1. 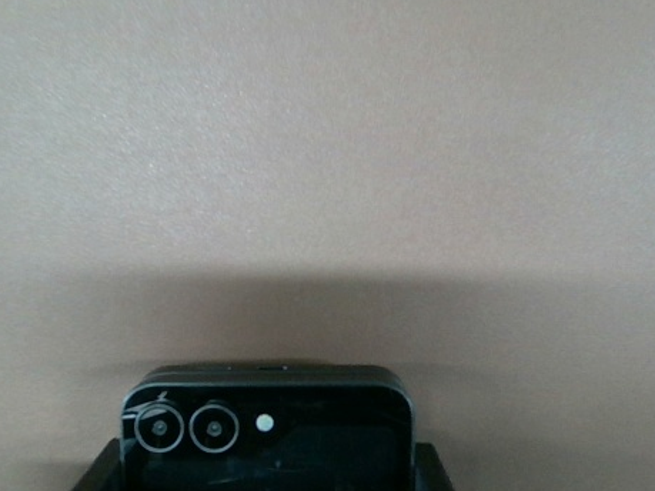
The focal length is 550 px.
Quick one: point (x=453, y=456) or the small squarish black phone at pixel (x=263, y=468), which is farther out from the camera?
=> Point (x=453, y=456), it's more distant.
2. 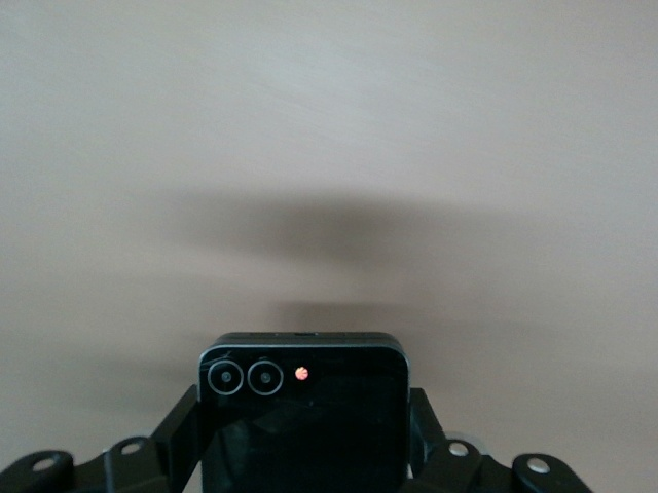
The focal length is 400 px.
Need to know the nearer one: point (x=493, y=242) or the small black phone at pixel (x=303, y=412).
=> Should be the small black phone at pixel (x=303, y=412).
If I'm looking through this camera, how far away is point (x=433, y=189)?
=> Somewhere near 8.2 in.
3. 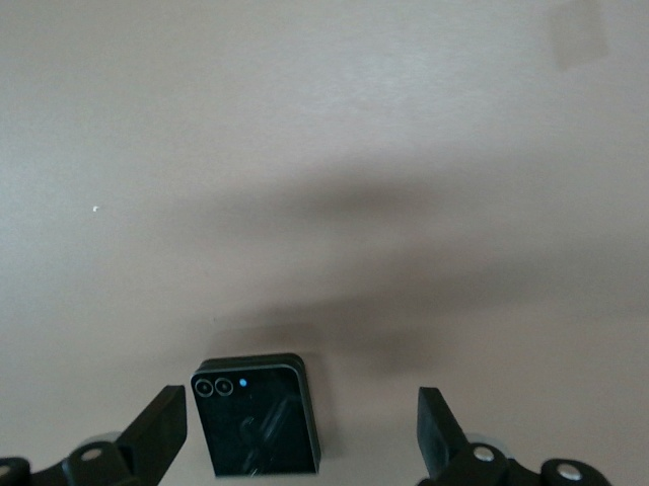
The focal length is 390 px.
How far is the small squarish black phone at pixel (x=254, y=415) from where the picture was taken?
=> Roughly 9.8 in.
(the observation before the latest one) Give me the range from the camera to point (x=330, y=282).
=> Point (x=330, y=282) sits about 8.7 in away.
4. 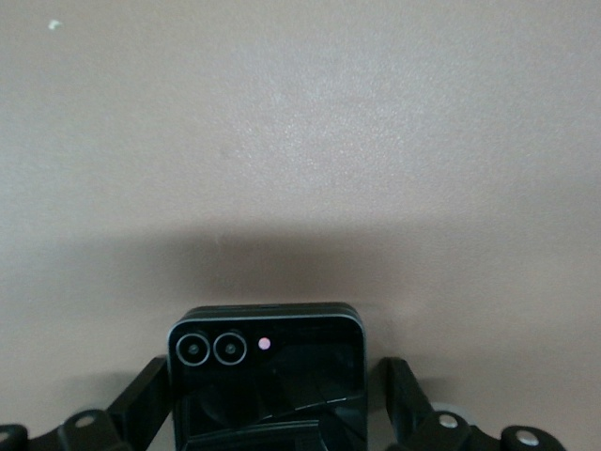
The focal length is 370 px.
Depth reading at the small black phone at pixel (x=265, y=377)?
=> About 5.1 in.
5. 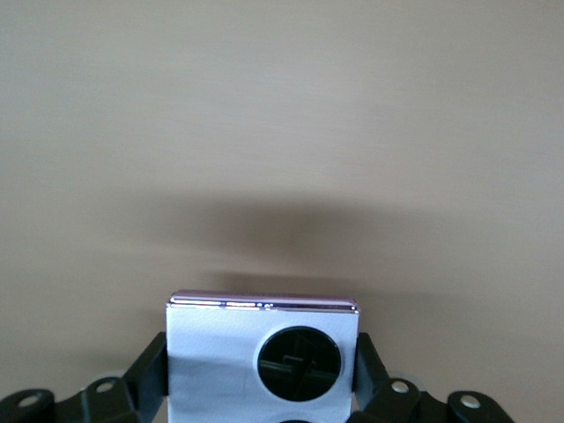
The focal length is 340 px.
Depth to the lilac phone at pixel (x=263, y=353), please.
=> About 5.0 in.
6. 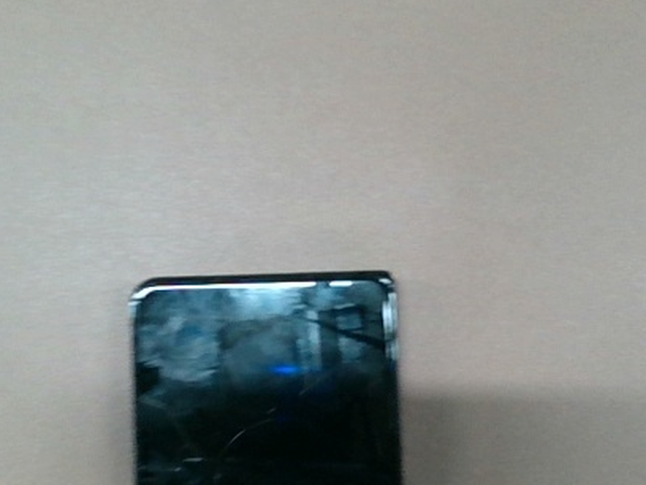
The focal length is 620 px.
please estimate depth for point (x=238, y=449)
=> The camera is 5.9 in from point (x=238, y=449).
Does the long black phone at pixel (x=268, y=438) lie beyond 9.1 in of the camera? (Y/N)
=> N
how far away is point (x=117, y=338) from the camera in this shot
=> The depth is 6.7 in.
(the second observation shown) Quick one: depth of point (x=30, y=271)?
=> 8.8 in from the camera.
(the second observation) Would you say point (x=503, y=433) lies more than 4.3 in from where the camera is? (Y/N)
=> Y
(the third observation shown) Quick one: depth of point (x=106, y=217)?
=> 9.4 in or so.
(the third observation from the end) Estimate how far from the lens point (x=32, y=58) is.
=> 5.3 in, roughly.
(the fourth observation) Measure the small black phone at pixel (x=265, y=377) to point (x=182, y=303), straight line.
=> Around 1.7 in.
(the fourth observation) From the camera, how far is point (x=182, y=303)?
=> It's 5.6 in away.
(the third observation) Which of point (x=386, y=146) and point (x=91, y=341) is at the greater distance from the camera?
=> Point (x=91, y=341) lies farther out.
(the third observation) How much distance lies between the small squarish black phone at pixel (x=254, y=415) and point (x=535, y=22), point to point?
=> The distance is about 10.6 in.
